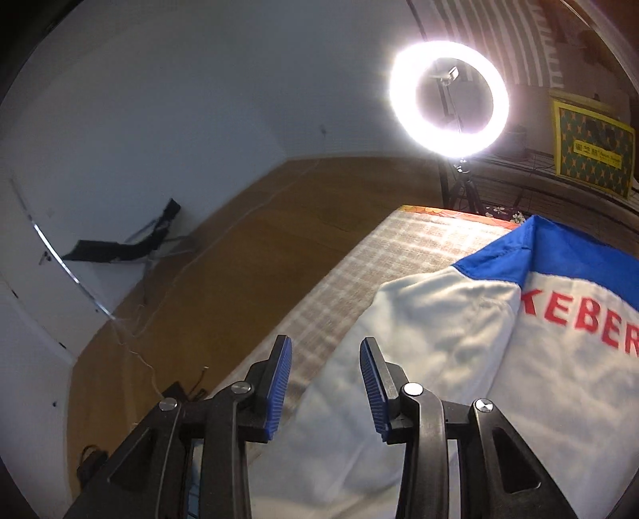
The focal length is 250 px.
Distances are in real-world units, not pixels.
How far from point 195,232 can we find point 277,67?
5.556 feet

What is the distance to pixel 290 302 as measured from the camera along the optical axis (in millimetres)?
928

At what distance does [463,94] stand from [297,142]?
2.18 meters

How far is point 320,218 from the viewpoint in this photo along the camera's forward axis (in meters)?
1.28

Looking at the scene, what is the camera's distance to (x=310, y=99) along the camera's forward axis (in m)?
1.65

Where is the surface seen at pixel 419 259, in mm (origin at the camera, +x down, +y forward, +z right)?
(-32, 400, 170)

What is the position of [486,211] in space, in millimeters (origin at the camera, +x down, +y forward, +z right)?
(-201, 602, 500)

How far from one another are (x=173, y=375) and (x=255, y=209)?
4.285 ft

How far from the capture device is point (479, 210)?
1.653 ft

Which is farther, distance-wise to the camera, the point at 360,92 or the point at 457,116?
the point at 360,92

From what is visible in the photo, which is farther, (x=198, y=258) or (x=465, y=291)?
(x=198, y=258)

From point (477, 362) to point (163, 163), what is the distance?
248.2 cm

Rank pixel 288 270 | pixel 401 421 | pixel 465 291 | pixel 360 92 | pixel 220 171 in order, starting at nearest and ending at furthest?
pixel 401 421, pixel 465 291, pixel 288 270, pixel 360 92, pixel 220 171

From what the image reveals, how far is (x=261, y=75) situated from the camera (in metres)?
1.73

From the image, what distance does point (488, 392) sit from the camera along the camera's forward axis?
19.6 centimetres

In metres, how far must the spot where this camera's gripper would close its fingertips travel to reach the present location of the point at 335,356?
0.19

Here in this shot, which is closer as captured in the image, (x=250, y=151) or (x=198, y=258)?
(x=198, y=258)

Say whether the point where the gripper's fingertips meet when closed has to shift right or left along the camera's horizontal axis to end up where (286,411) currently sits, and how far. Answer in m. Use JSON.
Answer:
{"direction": "left", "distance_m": 0.048}

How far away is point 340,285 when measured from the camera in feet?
1.47

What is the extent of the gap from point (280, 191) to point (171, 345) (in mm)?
1369

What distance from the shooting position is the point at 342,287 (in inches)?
17.29

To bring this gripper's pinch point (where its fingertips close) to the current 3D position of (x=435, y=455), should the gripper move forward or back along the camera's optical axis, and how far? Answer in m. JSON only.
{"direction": "back", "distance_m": 0.082}

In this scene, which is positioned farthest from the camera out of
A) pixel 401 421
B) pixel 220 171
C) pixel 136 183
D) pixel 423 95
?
pixel 220 171

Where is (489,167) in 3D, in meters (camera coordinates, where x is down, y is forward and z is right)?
(-0.533, 0.891, 0.810)

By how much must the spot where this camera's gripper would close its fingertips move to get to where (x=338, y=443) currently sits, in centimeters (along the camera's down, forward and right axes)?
(14.6, 9.8, 1.8)

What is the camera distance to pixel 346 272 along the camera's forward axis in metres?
0.47

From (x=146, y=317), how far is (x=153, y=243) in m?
0.54
